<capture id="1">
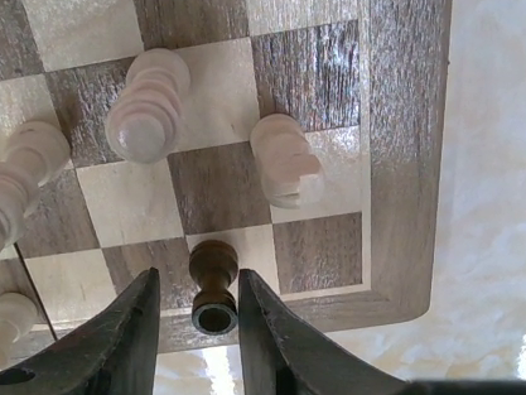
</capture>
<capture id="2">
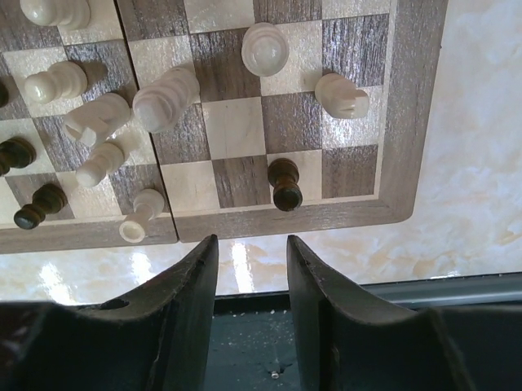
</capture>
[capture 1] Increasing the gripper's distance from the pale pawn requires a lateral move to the right.
